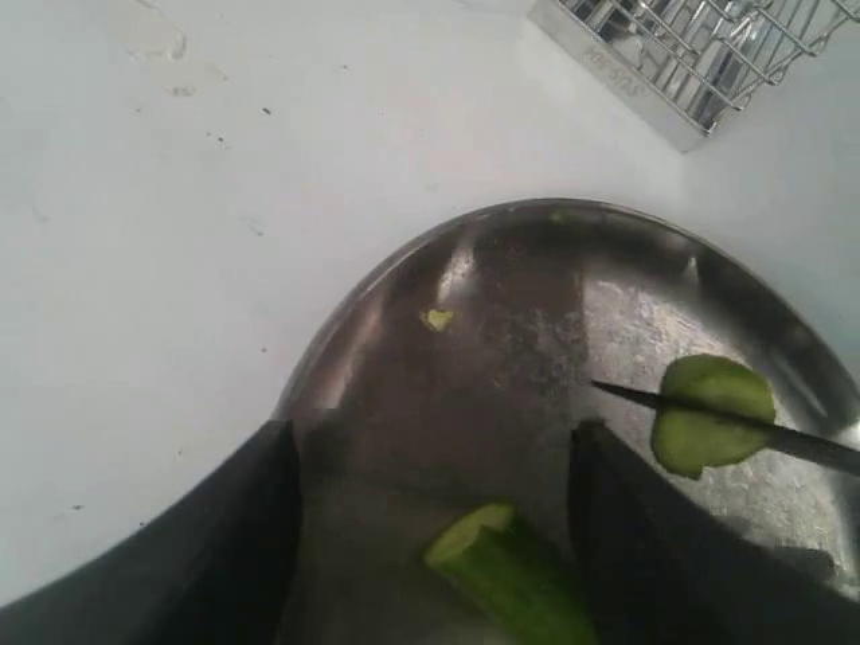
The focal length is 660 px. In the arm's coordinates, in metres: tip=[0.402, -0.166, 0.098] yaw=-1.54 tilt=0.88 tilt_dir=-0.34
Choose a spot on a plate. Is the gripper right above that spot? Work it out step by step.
Plate: at (437, 395)
Spot straight below the gripper: (326, 516)
Offset right in the image ≈ 0.033 m
Offset up in the image ≈ 0.038 m
Image right, in the arm's axes = (cos(yaw), sin(yaw)) = (cos(-1.54), sin(-1.54)) = (0.031, -1.000)
Image up, in the arm's axes = (-sin(yaw), cos(yaw)) = (1.000, 0.031)
Move = offset right · image right + offset up · image up = 0.033 · (0.031, -1.000) + 0.038 · (1.000, 0.031) = (0.039, -0.032) m
Goal = tip + move = (0.402, -0.166) + (0.039, -0.032) = (0.441, -0.198) m
Distance to move = √(0.039² + (-0.032)²) = 0.050 m
Lined up (within 0.02 m)? 0.050 ≥ 0.02, so no
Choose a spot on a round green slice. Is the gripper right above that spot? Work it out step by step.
Round green slice: at (691, 442)
Spot straight below the gripper: (326, 516)
Offset right in the image ≈ 0.122 m
Offset up in the image ≈ 0.028 m
Image right, in the arm's axes = (cos(yaw), sin(yaw)) = (cos(-1.54), sin(-1.54)) = (0.031, -1.000)
Image up, in the arm's axes = (-sin(yaw), cos(yaw)) = (1.000, 0.031)
Move = offset right · image right + offset up · image up = 0.122 · (0.031, -1.000) + 0.028 · (1.000, 0.031) = (0.032, -0.121) m
Goal = tip + move = (0.402, -0.166) + (0.032, -0.121) = (0.434, -0.287) m
Distance to move = √(0.032² + (-0.121)²) = 0.125 m
Lined up (within 0.02 m)? 0.125 ≥ 0.02, so no
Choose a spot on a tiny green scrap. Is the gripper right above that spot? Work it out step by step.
Tiny green scrap: at (437, 319)
Spot straight below the gripper: (326, 516)
Offset right in the image ≈ 0.032 m
Offset up in the image ≈ 0.063 m
Image right, in the arm's axes = (cos(yaw), sin(yaw)) = (cos(-1.54), sin(-1.54)) = (0.031, -1.000)
Image up, in the arm's axes = (-sin(yaw), cos(yaw)) = (1.000, 0.031)
Move = offset right · image right + offset up · image up = 0.032 · (0.031, -1.000) + 0.063 · (1.000, 0.031) = (0.064, -0.030) m
Goal = tip + move = (0.402, -0.166) + (0.064, -0.030) = (0.466, -0.196) m
Distance to move = √(0.064² + (-0.030)²) = 0.071 m
Lined up (within 0.02 m)? 0.071 ≥ 0.02, so no
